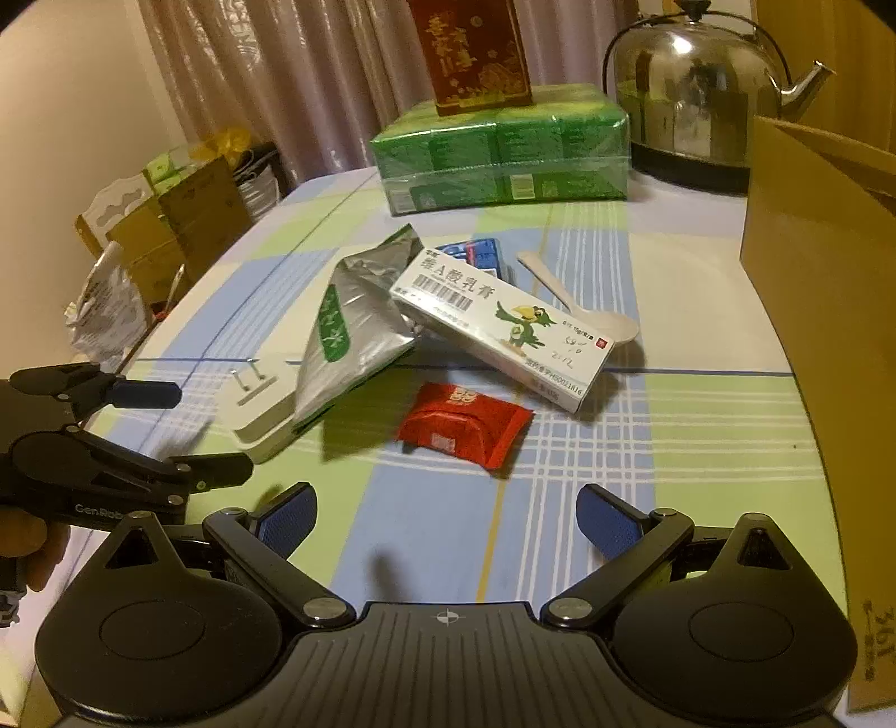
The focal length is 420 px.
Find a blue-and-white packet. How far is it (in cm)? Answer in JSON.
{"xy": [476, 252], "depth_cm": 29.3}
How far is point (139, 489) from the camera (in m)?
0.13
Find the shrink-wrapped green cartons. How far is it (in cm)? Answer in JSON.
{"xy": [504, 150], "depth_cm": 36.2}
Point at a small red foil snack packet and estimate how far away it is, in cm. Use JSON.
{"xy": [464, 428], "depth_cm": 20.7}
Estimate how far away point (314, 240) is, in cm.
45.3
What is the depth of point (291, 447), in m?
0.24
